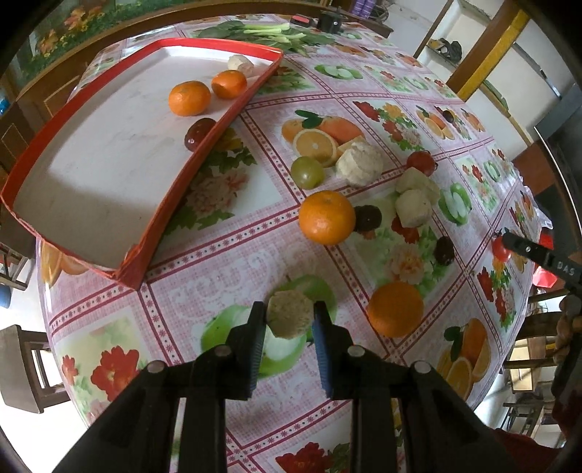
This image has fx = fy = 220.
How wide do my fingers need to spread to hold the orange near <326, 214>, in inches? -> 1.3 in
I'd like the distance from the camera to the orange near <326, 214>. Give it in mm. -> 124 mm
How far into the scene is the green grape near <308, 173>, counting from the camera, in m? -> 0.146 m
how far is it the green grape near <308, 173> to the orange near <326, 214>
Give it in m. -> 0.040 m
